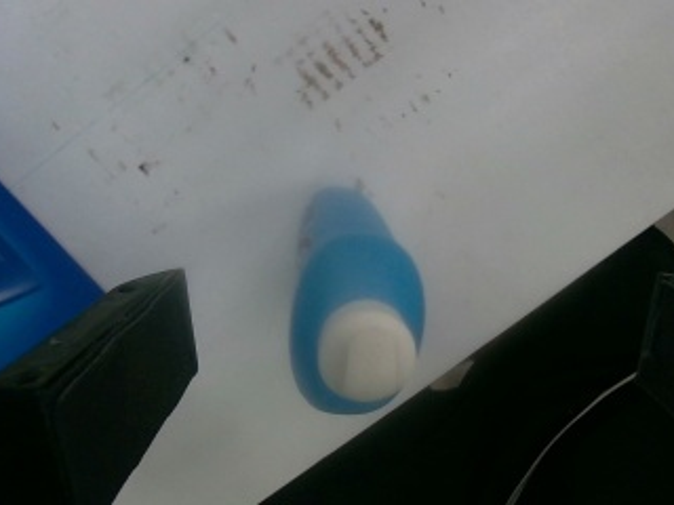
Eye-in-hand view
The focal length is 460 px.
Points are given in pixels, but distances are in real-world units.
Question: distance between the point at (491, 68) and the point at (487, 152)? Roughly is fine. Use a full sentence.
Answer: A string stretched from the point at (491, 68) to the point at (487, 152) would measure 6 cm.

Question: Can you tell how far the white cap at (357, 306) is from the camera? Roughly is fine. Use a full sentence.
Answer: Measured from the camera, the white cap at (357, 306) is 16 cm away.

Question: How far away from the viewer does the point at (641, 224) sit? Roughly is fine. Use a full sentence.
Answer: The distance from the camera to the point at (641, 224) is 34 cm.

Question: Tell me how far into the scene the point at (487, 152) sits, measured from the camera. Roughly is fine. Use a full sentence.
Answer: The camera is separated from the point at (487, 152) by 32 cm.

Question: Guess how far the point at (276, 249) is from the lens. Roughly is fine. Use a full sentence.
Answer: The distance from the camera to the point at (276, 249) is 33 cm.

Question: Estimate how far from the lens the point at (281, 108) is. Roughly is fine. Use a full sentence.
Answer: The point at (281, 108) appears at a camera distance of 31 cm.

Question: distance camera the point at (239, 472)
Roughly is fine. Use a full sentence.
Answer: The distance between the lens and the point at (239, 472) is 37 cm.

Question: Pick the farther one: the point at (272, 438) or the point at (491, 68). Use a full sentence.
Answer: Of the point at (272, 438) and the point at (491, 68), the one with the larger depth is the point at (272, 438).

